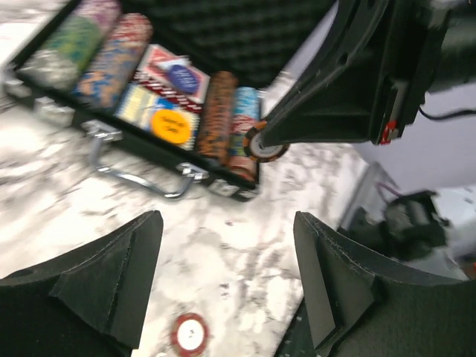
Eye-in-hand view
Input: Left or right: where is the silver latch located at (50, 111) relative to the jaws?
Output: left
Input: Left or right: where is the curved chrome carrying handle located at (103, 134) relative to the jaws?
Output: left
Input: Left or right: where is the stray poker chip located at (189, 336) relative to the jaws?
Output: left
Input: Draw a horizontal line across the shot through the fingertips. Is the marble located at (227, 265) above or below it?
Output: Below
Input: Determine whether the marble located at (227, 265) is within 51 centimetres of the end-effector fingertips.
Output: Yes
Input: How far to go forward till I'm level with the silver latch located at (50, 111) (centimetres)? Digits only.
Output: 14.9
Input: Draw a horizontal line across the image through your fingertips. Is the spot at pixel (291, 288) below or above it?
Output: Below
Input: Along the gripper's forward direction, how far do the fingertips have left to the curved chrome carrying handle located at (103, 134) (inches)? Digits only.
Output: 5.7
